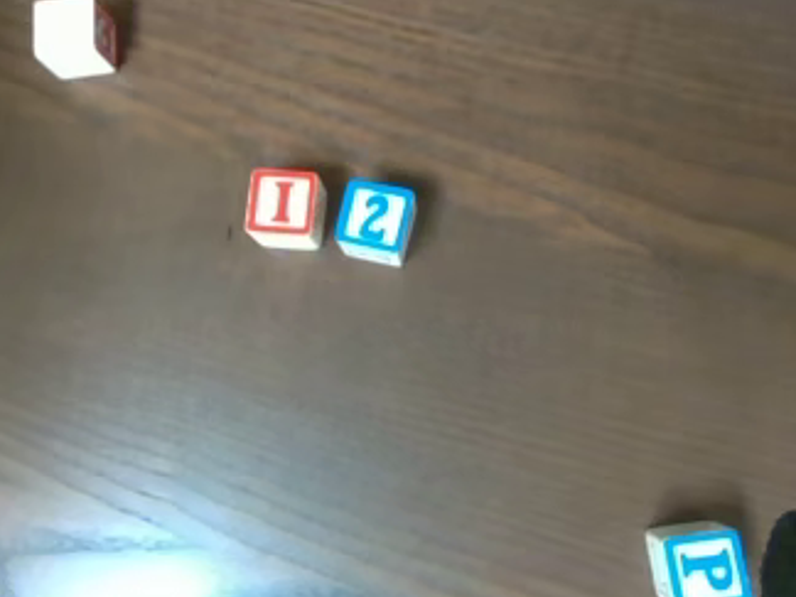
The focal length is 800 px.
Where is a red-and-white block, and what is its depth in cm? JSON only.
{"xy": [283, 224], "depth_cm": 35.5}
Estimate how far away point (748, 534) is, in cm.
34.0
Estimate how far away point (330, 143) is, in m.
0.392
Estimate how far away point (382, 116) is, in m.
0.392
